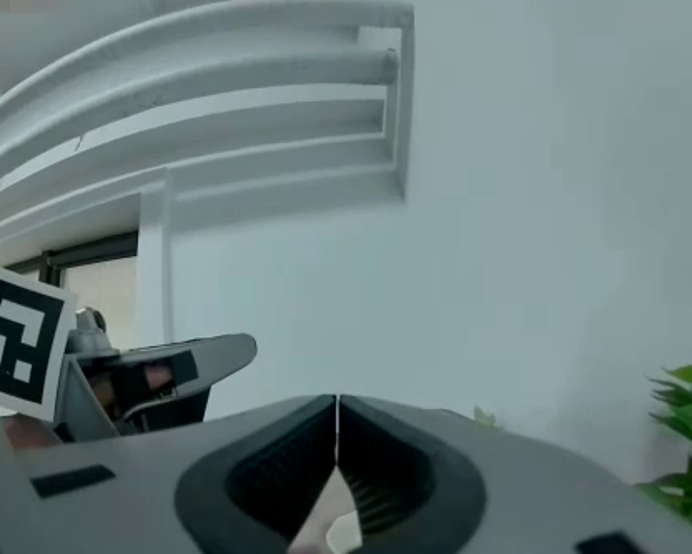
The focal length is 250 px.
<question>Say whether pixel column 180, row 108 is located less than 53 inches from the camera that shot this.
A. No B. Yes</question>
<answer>B. Yes</answer>
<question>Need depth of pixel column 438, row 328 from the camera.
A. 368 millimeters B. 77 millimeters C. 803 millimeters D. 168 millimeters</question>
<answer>C. 803 millimeters</answer>
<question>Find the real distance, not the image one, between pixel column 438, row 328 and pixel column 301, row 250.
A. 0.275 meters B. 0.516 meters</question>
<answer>B. 0.516 meters</answer>
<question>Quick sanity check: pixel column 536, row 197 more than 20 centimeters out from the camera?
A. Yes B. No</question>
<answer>A. Yes</answer>
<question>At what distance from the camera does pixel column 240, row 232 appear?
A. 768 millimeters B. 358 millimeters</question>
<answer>A. 768 millimeters</answer>
